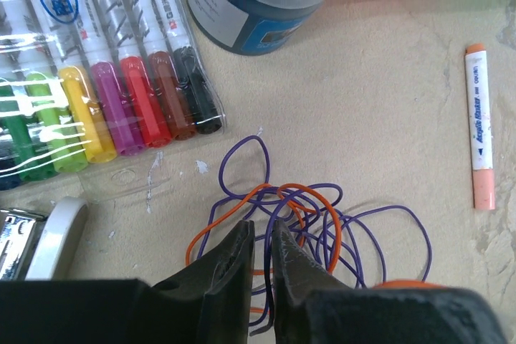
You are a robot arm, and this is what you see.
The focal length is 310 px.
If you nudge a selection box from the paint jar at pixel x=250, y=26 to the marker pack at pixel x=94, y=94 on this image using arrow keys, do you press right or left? left
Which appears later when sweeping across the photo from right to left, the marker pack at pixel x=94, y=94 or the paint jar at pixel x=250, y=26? the marker pack
